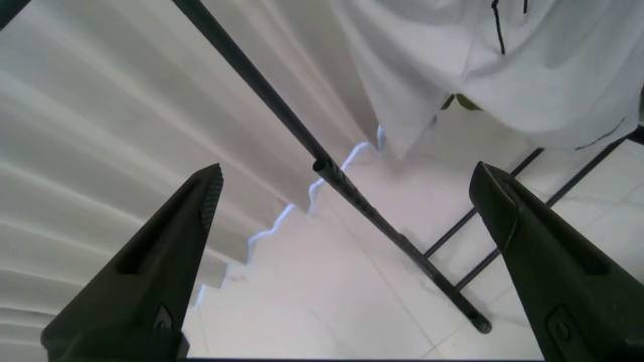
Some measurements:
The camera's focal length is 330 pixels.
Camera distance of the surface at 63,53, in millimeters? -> 782
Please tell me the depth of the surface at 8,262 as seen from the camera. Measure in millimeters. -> 1016
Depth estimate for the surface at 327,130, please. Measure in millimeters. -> 1347
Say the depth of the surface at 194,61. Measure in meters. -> 0.951
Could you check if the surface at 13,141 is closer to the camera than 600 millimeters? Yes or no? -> no
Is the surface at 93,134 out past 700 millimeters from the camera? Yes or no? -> yes
